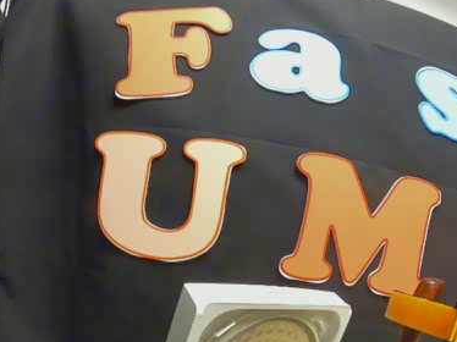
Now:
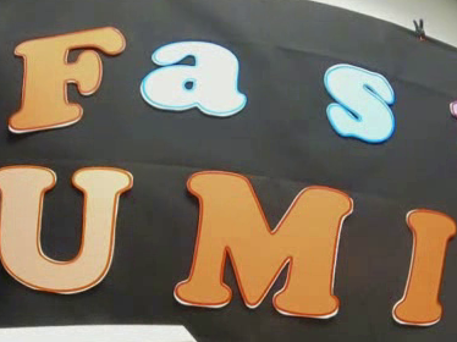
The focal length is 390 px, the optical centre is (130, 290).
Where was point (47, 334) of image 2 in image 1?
[234, 290]
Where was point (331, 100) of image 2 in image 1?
[422, 98]
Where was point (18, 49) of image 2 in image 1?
[122, 19]
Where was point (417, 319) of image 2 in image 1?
out of view
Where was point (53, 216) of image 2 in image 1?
[160, 184]
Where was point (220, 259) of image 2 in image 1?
[324, 237]
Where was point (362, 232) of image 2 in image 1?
[447, 223]
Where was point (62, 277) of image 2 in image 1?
[167, 245]
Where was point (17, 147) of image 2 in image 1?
[122, 113]
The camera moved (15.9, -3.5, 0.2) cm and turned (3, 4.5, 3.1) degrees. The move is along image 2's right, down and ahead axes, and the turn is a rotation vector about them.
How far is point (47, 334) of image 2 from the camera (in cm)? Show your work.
In image 1: (234, 290)
Lens distortion: too large to triangulate
Estimated depth ≈ 37.3 cm
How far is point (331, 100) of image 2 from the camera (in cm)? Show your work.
In image 1: (422, 98)
Lens distortion: too large to triangulate
Estimated depth ≈ 71.0 cm
